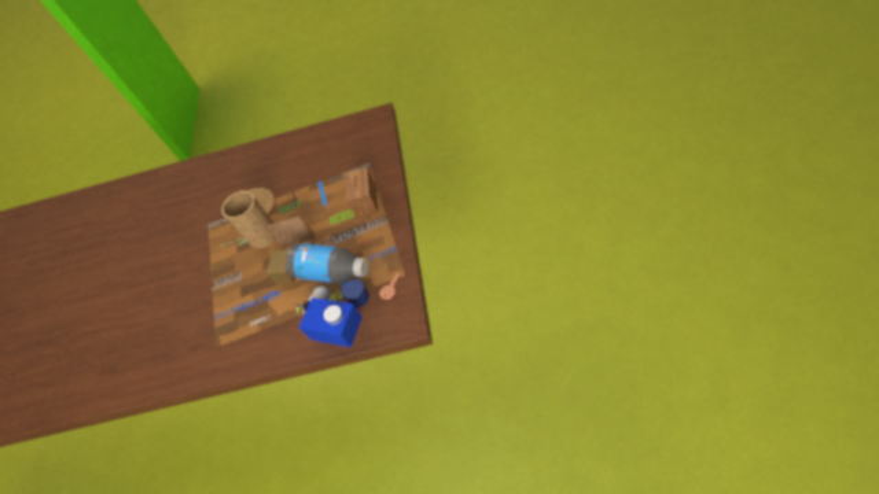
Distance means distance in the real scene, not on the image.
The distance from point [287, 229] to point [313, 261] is 10.5 cm.
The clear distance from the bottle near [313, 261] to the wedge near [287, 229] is 3.4 cm.
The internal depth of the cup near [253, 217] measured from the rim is 9.0 cm.
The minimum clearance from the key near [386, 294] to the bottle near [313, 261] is 3.4 cm.
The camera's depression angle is 54°.
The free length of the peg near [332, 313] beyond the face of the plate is 1.3 cm.
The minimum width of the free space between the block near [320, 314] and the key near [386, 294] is 4.3 cm.
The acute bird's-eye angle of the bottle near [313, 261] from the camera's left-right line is 13°.
